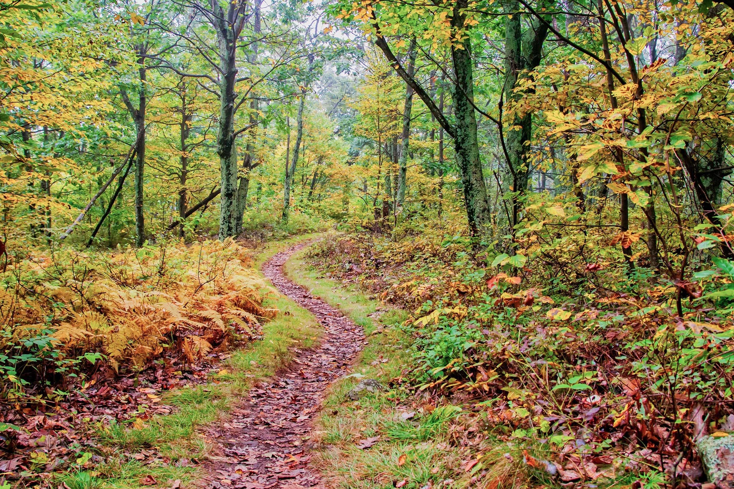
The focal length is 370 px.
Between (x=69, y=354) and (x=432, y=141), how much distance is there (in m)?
17.8

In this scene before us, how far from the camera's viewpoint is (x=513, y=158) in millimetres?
8047

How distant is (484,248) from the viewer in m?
7.62

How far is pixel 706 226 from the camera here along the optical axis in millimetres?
2268

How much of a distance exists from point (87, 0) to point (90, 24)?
0.73 metres

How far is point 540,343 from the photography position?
368cm

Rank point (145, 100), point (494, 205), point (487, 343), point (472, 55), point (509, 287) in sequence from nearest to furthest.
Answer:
point (487, 343), point (509, 287), point (494, 205), point (472, 55), point (145, 100)

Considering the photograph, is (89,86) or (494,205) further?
(89,86)

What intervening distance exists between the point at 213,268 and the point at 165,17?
348 inches

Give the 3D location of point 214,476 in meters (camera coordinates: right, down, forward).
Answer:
(-1.43, 2.19, 3.51)

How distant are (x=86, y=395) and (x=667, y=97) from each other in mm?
6387

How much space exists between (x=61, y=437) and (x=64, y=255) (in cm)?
417

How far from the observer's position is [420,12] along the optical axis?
17.0 ft

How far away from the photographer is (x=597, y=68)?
5.06 m

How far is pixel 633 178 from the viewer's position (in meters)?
3.12

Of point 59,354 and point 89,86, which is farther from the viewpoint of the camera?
point 89,86

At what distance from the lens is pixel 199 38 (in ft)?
36.5

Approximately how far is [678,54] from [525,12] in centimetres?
892

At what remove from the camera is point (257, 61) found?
1992 centimetres

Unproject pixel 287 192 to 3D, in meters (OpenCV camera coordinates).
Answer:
(-5.37, -3.50, 25.09)

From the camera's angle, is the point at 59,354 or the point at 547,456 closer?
the point at 547,456

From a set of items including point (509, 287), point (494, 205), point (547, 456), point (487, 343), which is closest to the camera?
point (547, 456)

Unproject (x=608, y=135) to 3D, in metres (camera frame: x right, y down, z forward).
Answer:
(2.15, -0.97, 3.31)
